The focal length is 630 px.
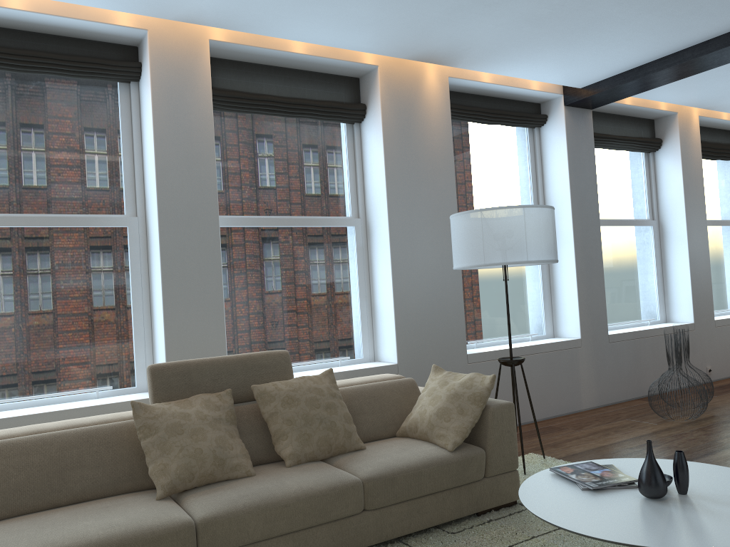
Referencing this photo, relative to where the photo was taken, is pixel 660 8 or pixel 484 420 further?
pixel 660 8

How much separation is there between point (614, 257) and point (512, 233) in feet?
10.9

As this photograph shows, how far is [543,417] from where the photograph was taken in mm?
5643

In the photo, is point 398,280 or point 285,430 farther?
point 398,280

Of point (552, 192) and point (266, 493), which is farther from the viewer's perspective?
point (552, 192)

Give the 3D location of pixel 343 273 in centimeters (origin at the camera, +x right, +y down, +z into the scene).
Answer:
(-17, 0, 505)

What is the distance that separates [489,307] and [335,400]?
8.97 ft

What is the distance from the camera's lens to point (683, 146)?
6.99 m

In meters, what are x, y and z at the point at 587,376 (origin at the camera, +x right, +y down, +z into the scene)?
(2.10, 0.97, 5.97)

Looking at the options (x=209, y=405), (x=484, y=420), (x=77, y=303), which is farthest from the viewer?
(x=77, y=303)

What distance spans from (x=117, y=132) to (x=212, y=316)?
1.40 metres

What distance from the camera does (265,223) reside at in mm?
4720

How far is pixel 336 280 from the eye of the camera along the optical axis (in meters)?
5.01

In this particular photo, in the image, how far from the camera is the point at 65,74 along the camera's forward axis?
4.03 meters

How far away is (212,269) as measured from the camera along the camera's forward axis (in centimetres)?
415

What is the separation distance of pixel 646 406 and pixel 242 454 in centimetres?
435

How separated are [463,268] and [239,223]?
5.44ft

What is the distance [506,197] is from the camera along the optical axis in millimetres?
6069

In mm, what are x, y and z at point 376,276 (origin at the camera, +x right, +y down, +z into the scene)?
(94, 26, 5077)

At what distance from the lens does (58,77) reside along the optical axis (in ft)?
13.4

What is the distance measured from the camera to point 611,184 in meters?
6.89

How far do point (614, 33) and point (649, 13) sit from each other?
1.06 ft

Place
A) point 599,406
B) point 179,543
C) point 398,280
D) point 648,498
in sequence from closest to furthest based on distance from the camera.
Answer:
1. point 648,498
2. point 179,543
3. point 398,280
4. point 599,406
